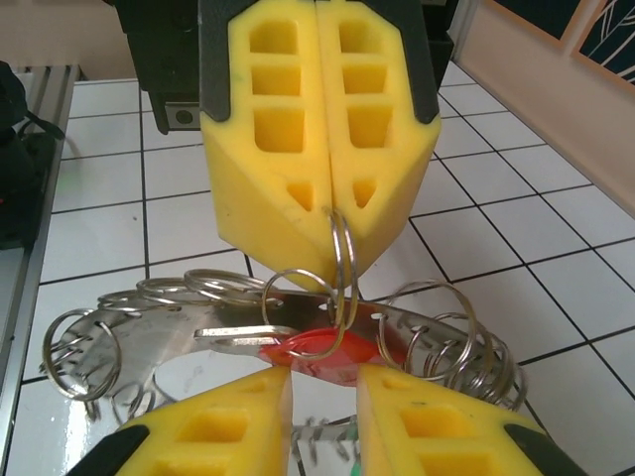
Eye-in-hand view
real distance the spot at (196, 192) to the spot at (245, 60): 41.7 centimetres
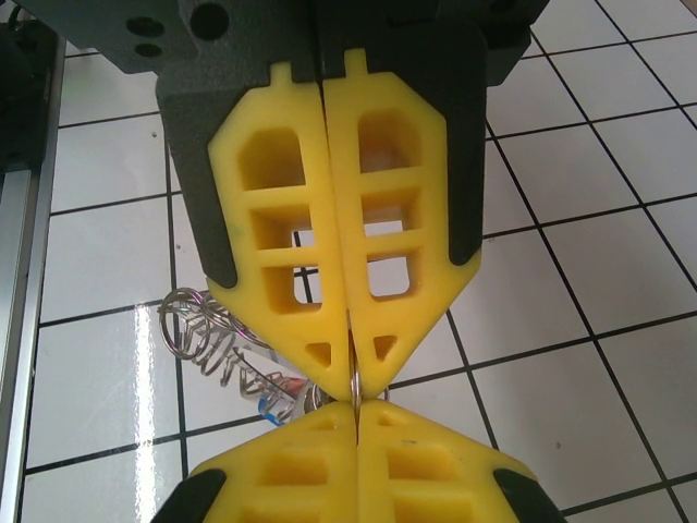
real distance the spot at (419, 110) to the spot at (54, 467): 32.4 centimetres
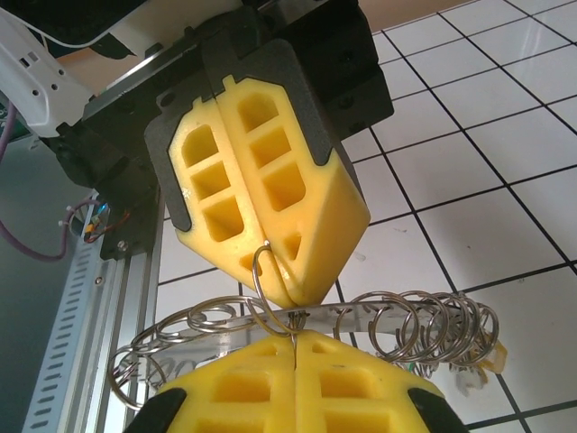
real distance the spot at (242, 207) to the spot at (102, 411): 34.2 centimetres
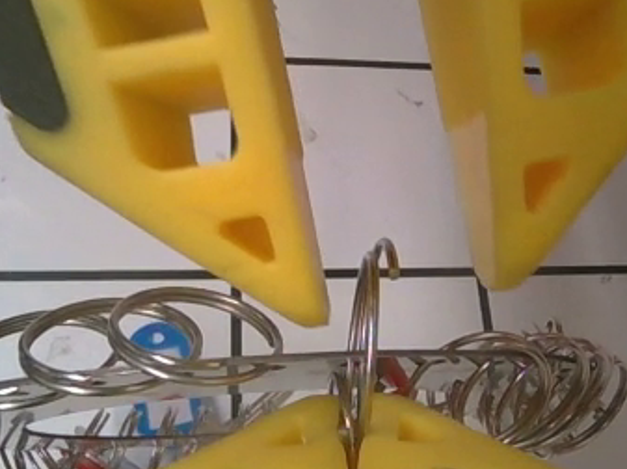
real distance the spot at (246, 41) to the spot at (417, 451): 4.5 centimetres
